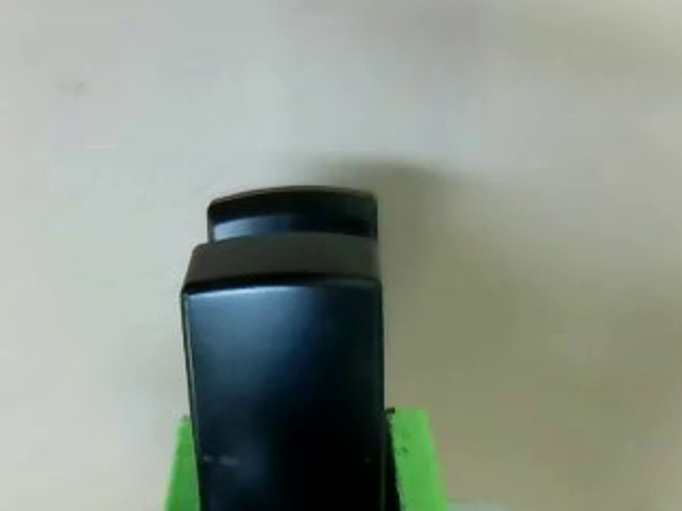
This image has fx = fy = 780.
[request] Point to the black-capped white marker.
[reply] I can't find the black-capped white marker in this picture.
